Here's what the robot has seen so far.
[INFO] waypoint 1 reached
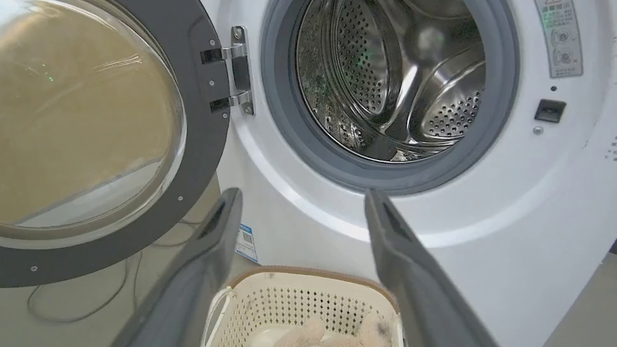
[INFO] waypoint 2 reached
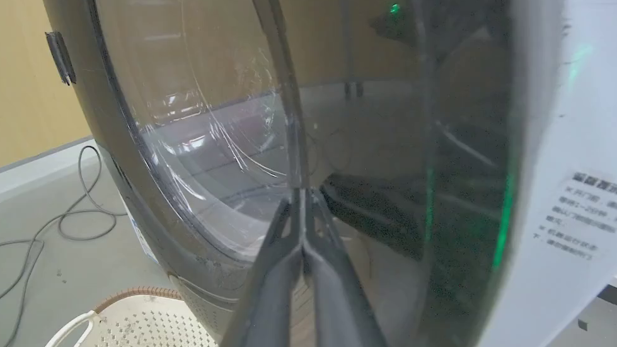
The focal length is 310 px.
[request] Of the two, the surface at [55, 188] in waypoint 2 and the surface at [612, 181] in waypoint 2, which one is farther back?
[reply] The surface at [55, 188] in waypoint 2
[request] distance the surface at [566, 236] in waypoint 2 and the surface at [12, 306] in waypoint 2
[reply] 87.9 cm
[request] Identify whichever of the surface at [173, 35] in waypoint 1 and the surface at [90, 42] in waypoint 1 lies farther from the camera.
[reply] The surface at [173, 35] in waypoint 1
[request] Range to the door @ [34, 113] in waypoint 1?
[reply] 31.7 cm
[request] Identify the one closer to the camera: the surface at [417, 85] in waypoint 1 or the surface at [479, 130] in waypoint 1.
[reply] The surface at [479, 130] in waypoint 1
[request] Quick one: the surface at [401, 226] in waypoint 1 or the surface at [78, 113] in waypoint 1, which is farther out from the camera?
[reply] The surface at [78, 113] in waypoint 1
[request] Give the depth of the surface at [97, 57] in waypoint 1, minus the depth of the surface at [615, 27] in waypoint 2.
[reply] 21.3 cm
